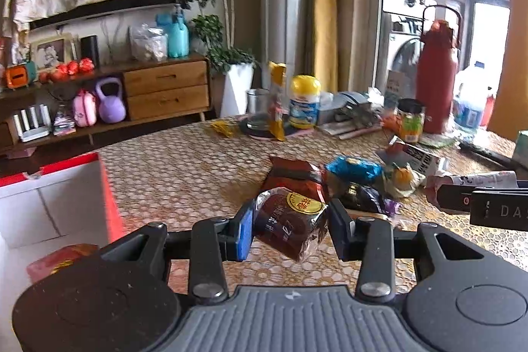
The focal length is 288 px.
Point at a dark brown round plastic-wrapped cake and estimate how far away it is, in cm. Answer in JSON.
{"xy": [291, 223], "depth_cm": 12.6}
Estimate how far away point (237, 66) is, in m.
1.633
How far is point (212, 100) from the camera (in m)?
1.729
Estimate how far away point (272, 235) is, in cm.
12.6
